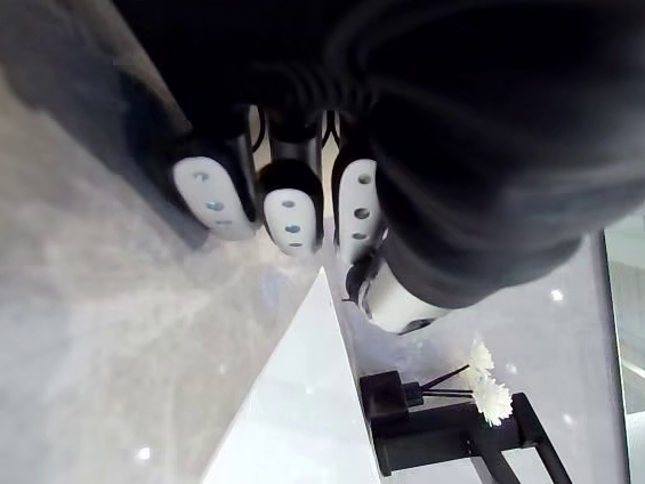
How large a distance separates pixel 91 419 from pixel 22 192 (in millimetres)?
53

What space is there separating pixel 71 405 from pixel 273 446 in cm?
24.5

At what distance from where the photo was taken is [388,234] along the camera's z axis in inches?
3.42

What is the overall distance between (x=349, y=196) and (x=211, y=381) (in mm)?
83

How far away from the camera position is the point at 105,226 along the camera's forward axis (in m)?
0.085

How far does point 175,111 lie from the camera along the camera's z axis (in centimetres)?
9.6

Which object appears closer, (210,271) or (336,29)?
(336,29)

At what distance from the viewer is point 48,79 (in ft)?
0.242

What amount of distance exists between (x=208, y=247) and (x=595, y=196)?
0.104m

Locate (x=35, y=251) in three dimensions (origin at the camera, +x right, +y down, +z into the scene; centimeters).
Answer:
(-5.6, 0.2, 7.2)

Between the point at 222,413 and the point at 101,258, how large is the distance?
0.240 feet

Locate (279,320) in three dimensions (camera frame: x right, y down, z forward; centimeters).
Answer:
(-2.3, 4.2, 18.5)

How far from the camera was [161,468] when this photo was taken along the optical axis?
0.104 m

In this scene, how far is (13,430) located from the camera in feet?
0.222

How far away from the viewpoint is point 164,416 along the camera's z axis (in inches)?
4.12

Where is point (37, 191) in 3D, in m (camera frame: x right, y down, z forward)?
(-0.056, -0.010, 0.072)

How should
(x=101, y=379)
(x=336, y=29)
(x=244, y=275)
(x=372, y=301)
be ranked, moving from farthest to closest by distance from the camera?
(x=244, y=275) > (x=372, y=301) > (x=101, y=379) > (x=336, y=29)

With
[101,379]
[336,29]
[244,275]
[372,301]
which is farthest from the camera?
[244,275]

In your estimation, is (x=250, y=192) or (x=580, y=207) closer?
(x=580, y=207)

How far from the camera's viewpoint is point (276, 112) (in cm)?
8.2

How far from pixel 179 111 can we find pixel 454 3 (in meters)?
0.072

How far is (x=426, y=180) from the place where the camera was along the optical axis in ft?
0.216

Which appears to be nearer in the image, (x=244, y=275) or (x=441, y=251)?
(x=441, y=251)
